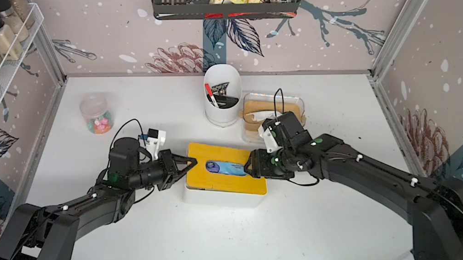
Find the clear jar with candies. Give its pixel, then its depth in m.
(98, 112), 1.006 m
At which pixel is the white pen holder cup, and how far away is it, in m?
(222, 82), 1.054 m
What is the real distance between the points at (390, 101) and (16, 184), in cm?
128.6
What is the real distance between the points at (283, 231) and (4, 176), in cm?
79.3
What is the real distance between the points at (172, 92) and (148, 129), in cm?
35.0
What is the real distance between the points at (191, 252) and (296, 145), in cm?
39.3
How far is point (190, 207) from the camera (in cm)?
90.8
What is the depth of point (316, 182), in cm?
71.0
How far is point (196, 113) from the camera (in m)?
1.12
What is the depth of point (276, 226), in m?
0.88
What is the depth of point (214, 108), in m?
1.01
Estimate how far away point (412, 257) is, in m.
0.49
